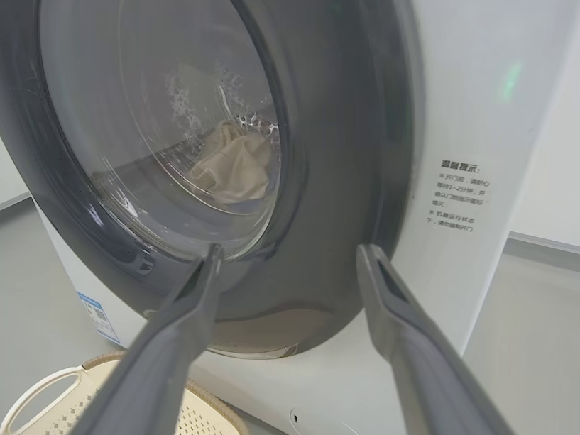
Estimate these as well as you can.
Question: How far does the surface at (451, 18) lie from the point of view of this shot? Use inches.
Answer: 7.4 inches

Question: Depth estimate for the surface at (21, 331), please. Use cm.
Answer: 69.5 centimeters

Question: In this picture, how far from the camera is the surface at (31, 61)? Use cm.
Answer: 35.6 centimeters

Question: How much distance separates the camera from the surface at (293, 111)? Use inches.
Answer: 8.2 inches

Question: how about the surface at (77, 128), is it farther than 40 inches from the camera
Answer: No

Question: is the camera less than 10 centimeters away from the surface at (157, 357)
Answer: Yes

